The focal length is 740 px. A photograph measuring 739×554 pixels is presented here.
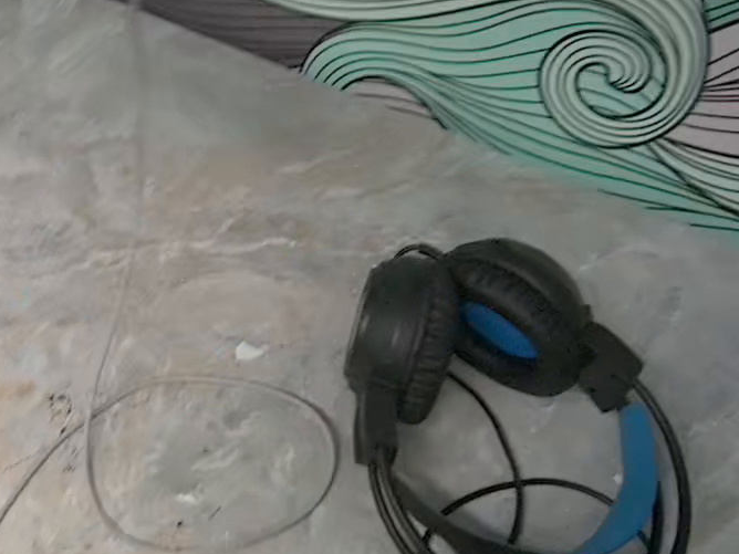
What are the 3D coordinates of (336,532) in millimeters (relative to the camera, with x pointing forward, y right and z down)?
(487, -25, 145)

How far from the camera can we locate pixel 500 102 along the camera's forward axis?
2.419 feet

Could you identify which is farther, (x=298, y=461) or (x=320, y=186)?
(x=320, y=186)

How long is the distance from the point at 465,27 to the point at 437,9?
2.9cm

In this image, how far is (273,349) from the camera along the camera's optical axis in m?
0.560

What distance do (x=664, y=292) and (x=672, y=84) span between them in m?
0.155

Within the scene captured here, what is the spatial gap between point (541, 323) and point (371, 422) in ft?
0.398

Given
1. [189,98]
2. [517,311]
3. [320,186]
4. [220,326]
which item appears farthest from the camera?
[189,98]

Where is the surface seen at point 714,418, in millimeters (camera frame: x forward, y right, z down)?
(592, 217, 84)

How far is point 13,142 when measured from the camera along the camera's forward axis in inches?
25.56

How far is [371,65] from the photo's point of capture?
767 mm

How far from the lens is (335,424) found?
0.534 meters

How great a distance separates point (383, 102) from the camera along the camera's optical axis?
2.569 ft

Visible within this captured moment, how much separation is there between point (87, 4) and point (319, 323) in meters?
0.495

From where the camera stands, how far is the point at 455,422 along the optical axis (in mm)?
552

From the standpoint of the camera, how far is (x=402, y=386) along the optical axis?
1.568 ft

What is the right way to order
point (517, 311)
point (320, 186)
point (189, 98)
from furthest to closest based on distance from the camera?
point (189, 98) → point (320, 186) → point (517, 311)

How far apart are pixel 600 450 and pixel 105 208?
0.404 meters

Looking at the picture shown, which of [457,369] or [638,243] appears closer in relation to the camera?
[457,369]

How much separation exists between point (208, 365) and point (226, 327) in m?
0.035

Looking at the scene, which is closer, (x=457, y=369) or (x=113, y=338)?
(x=113, y=338)

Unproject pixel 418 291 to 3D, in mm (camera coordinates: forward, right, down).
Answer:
(487, 26, 7)

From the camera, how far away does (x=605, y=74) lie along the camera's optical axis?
0.685 metres
